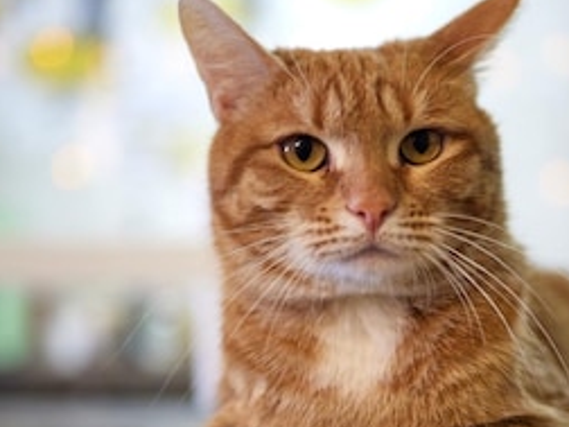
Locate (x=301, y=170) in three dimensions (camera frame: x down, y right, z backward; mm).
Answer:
(-40, 16, -1075)

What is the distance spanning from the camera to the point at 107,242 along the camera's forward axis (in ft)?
8.60

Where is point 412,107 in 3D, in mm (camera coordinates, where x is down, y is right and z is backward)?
(-100, 121, -1082)

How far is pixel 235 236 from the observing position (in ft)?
3.70

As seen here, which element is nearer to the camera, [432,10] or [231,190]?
[231,190]

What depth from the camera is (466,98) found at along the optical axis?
3.72 ft

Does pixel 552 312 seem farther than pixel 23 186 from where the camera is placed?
No

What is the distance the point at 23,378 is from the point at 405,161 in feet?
10.4

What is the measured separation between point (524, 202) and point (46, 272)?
6.75 feet

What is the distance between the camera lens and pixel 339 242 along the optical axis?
984mm

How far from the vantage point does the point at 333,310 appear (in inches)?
41.8

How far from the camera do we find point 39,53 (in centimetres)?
417

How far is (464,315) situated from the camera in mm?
1053

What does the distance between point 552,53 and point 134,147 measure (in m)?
1.54

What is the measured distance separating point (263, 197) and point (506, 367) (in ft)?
0.92

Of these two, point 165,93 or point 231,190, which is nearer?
point 231,190

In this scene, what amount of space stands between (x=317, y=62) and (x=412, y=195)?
0.65ft

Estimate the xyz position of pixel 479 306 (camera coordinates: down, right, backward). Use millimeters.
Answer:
(87, 184, -1058)

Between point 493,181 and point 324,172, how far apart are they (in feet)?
0.59

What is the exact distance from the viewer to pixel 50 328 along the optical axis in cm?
404

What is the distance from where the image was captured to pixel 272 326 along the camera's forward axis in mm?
1092
